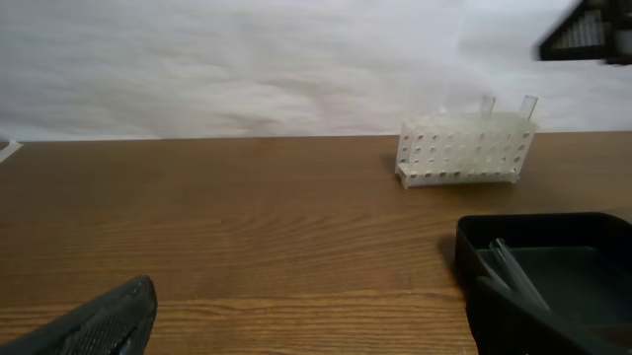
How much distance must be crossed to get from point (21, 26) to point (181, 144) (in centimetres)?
30.3

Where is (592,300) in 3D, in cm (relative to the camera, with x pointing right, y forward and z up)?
(26.7, 29.8, -11.5)

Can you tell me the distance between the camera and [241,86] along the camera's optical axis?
1.898 feet

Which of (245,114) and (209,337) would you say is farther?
(245,114)

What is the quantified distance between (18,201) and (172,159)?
8.38 inches

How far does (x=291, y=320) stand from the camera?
283mm

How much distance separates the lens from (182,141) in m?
0.62

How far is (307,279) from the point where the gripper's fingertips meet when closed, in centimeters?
23.7

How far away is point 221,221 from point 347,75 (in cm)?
34.5

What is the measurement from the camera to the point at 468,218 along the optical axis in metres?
0.34

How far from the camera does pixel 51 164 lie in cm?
54.0

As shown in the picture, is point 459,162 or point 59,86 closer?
point 459,162

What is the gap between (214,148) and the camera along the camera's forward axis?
0.59 meters

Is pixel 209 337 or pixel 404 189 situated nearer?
pixel 209 337

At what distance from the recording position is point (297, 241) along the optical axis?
375 mm

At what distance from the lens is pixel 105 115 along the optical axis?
1.958 feet

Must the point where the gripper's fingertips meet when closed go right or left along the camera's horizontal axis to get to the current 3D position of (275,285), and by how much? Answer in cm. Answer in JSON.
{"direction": "left", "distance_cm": 3.4}

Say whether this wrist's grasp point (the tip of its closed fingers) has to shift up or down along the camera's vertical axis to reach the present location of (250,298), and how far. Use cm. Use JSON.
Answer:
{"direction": "down", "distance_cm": 7.9}

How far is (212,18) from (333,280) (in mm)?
452

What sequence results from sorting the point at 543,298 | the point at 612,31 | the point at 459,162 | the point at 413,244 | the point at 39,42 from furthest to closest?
the point at 39,42 → the point at 459,162 → the point at 413,244 → the point at 543,298 → the point at 612,31

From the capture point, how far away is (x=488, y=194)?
1.497 feet

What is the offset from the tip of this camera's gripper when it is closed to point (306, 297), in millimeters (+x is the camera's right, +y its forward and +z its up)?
(-3, 209, -78)

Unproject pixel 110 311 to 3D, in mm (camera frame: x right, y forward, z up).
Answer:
(-49, 78, -33)

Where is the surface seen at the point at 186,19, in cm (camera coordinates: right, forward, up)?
(-20.0, 51.8, 26.0)

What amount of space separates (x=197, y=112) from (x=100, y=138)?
8.08 inches

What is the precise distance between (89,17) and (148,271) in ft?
1.45

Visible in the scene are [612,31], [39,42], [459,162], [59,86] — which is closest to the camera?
[612,31]
